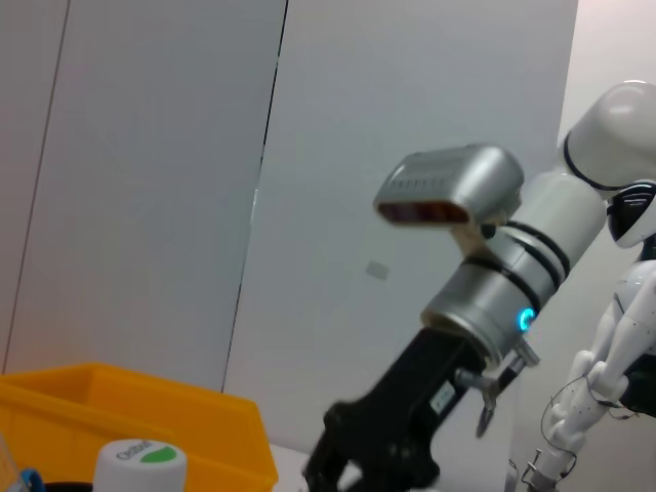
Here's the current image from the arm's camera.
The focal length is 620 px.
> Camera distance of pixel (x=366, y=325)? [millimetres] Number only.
869
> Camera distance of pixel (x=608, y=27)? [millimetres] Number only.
2462
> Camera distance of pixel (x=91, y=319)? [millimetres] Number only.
612
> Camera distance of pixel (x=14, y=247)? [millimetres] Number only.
508
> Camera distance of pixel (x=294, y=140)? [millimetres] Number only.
919
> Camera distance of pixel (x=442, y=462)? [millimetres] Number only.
823
